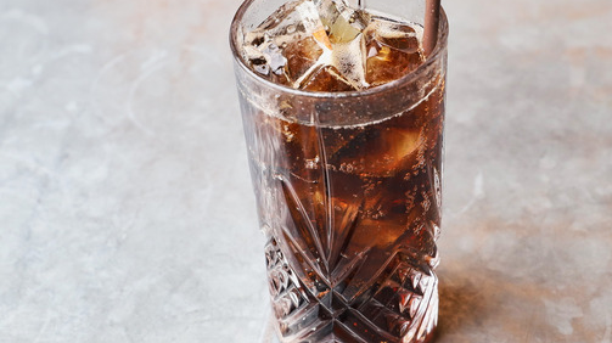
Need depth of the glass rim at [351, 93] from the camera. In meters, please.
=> 0.500 m from the camera.
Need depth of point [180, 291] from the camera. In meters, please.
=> 0.614 m from the camera.
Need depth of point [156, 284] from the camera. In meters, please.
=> 0.617 m from the camera.
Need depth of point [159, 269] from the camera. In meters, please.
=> 0.623 m from the camera.
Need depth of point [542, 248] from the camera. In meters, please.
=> 0.629 m from the camera.
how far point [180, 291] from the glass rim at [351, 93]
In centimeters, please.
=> Around 15.6 cm, point to point.
